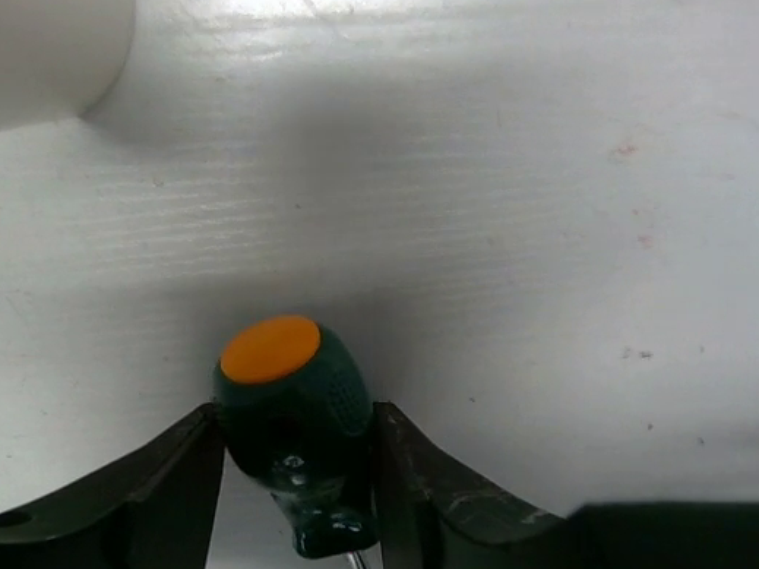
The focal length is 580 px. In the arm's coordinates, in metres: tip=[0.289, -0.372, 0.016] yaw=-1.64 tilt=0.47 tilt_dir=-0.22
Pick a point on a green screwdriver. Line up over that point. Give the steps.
Green screwdriver: pixel (291, 395)
Where the gripper would land: (294, 413)
Offset right in the picture ≈ -0.001 m
Offset up in the picture ≈ 0.019 m
Picture right, in the arm's axes = (cos(yaw), sin(yaw)) = (cos(-1.64), sin(-1.64)) = (-0.069, -0.998)
Picture up, in the arm's axes = (-sin(yaw), cos(yaw)) = (0.998, -0.069)
Move = offset right × picture right + offset up × picture up = -0.001 × (-0.069, -0.998) + 0.019 × (0.998, -0.069) = (0.019, 0.000) m
Goal = tip + move = (0.289, -0.372) + (0.019, 0.000) = (0.308, -0.372) m
Length of the move = √(0.019² + 0.000²) = 0.019 m
Lined up already (within 0.02 m)? 0.019 < 0.02, so yes
